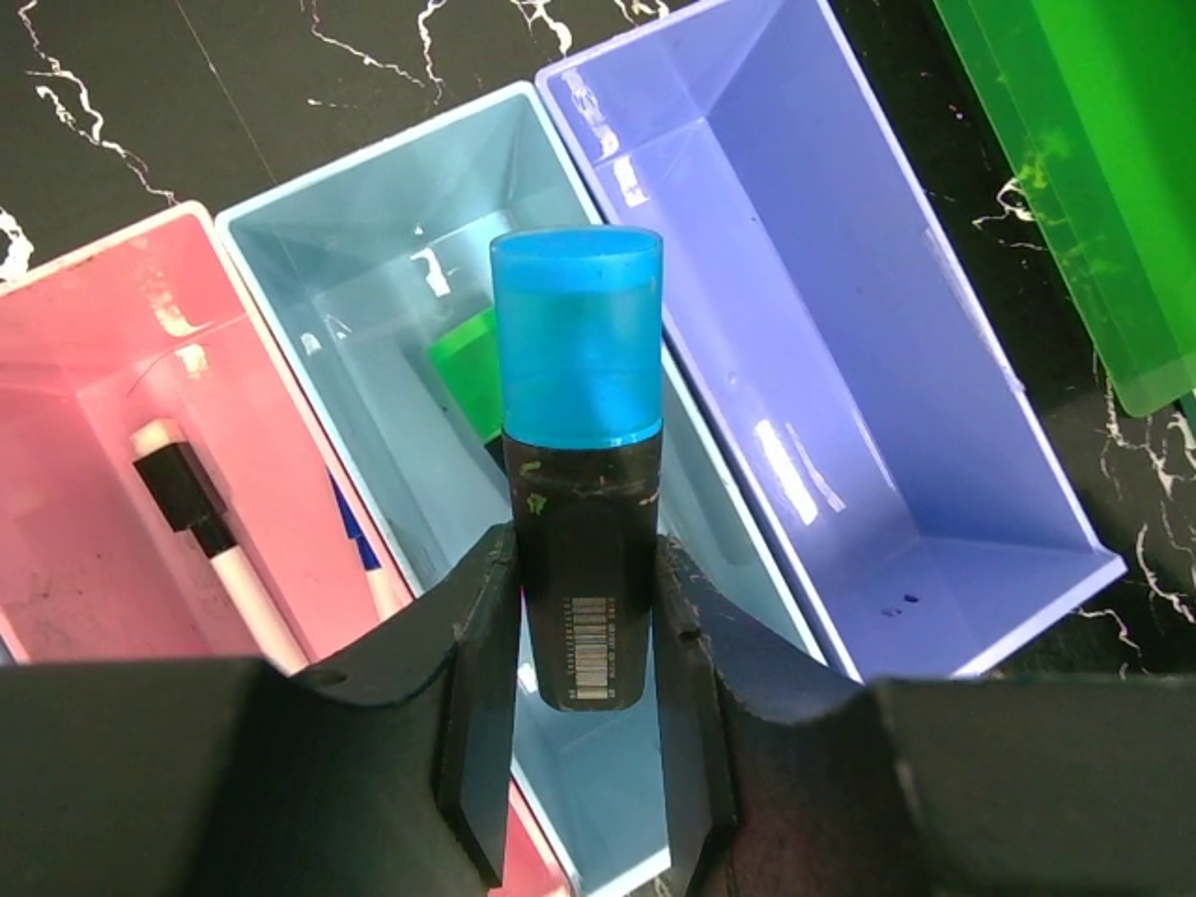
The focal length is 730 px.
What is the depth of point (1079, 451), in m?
0.258
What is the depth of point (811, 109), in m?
0.190
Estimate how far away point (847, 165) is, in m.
0.189
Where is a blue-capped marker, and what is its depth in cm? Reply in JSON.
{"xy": [574, 290], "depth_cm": 10.4}
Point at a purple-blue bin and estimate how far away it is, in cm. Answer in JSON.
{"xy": [724, 129], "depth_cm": 23.0}
